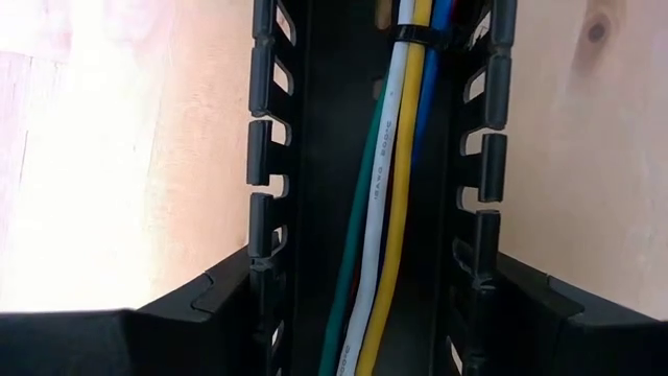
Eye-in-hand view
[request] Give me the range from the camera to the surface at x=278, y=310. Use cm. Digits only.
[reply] 8.9
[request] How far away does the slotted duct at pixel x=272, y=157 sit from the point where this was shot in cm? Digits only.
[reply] 8.0
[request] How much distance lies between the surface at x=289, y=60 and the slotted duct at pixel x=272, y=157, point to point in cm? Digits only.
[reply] 2.9
